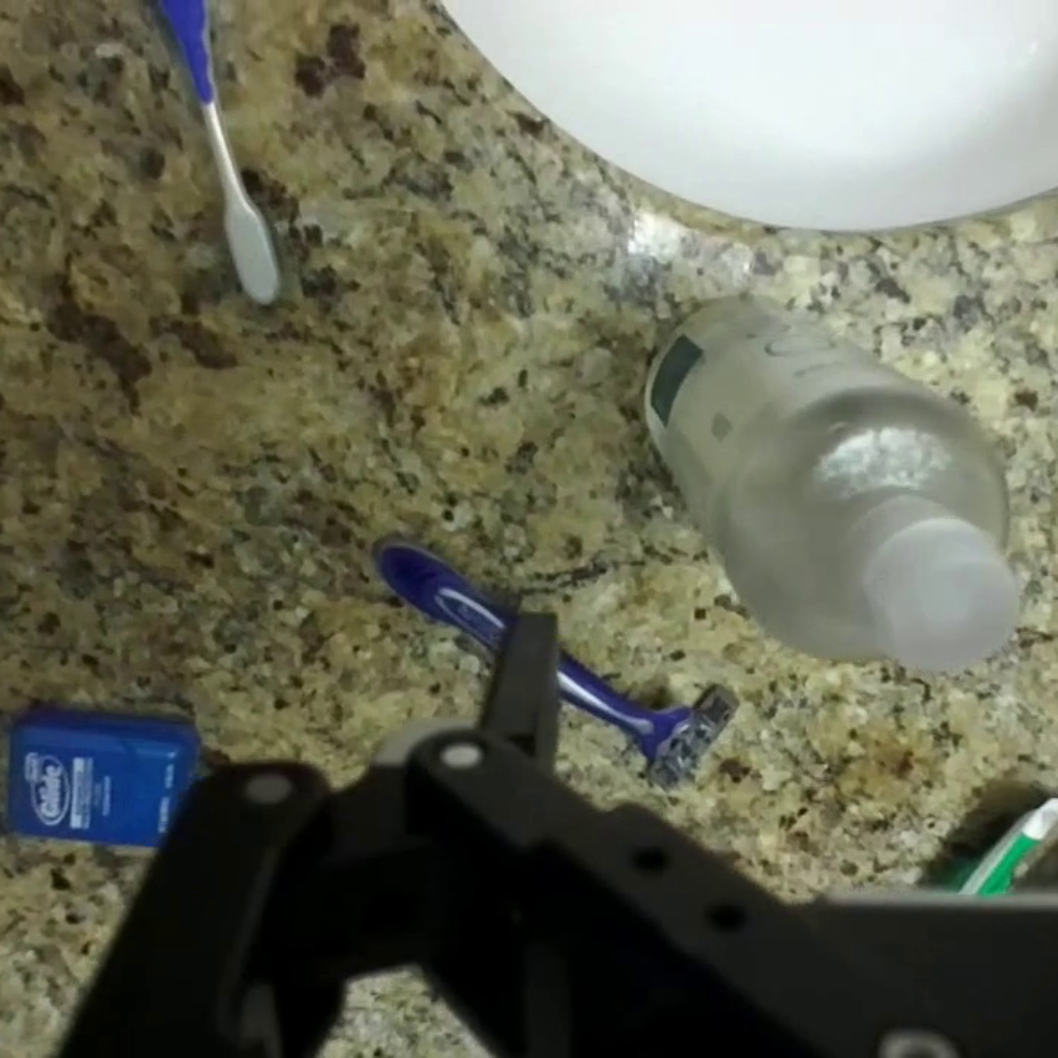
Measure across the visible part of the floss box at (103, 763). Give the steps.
True size ≈ 4.1 cm
Edge pixels: (96, 843), (108, 713)
Size in pixels = √((108 - 96)² + (843 - 713)²) = 131 px
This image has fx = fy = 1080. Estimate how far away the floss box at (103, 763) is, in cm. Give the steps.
Depth = focal length · true size / size in pixels = 1080 · 4.1 / 131 = 33.8 cm
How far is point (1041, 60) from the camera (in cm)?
31.1
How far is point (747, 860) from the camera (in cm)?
38.5
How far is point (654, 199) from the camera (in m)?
0.30
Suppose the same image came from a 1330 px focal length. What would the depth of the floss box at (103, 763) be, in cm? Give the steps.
Depth = focal length · true size / size in pixels = 1330 · 4.1 / 131 = 41.6 cm
